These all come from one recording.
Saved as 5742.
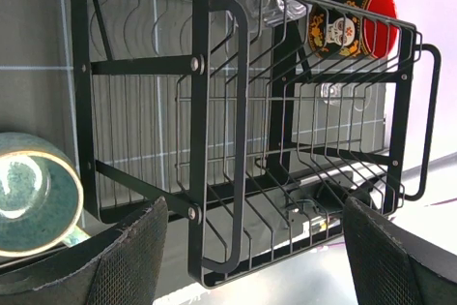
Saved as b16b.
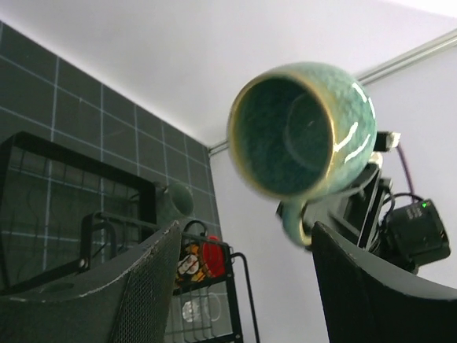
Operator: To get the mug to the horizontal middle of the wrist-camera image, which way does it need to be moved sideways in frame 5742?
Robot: right
